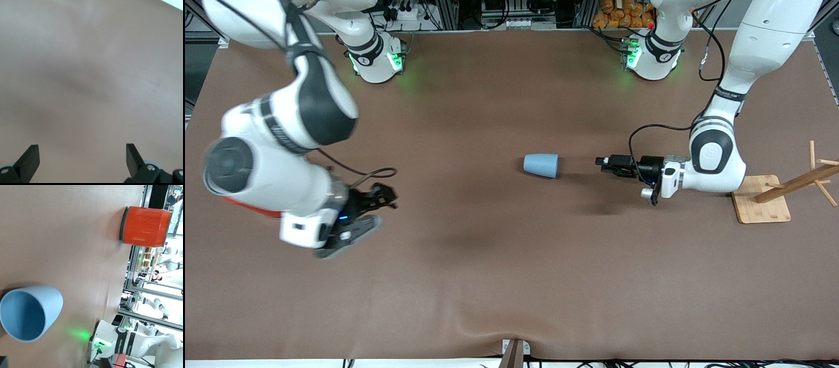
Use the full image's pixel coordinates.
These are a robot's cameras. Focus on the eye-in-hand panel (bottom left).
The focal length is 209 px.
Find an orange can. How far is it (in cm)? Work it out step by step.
Location: (145, 226)
Opposite edges: (143, 246), (147, 208)
Span in the image = √((147 - 143)² + (246 - 208)²) = 38 px
Real span ≈ 17.4 cm
Distance from the camera = focal length · real span / span in the image = 209 · 17.4 / 38 = 95.7 cm
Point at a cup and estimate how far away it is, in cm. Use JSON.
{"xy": [30, 313], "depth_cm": 36.8}
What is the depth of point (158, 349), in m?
0.922
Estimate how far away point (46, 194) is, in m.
0.358
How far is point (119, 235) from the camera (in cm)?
102.4
